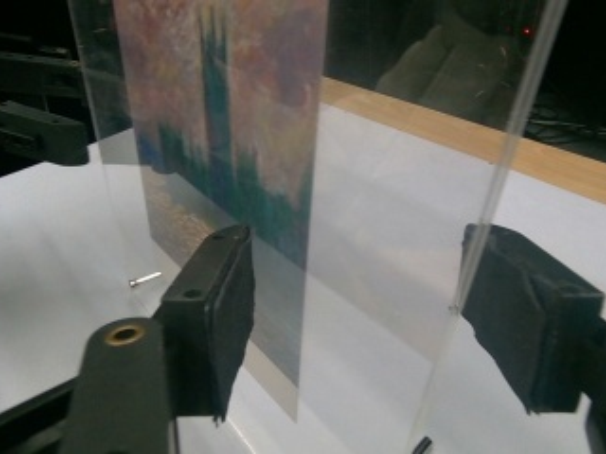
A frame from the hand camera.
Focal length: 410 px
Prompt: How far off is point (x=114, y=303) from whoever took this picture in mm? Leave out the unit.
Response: 316

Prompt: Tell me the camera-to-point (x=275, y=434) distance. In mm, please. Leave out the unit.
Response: 224

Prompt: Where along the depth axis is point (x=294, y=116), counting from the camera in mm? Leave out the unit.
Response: 92

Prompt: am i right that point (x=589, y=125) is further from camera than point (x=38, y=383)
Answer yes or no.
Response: Yes.

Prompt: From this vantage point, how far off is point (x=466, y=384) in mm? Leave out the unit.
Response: 229

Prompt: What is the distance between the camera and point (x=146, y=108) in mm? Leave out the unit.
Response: 181

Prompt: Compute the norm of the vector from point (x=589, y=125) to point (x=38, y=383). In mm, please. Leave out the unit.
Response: 1895

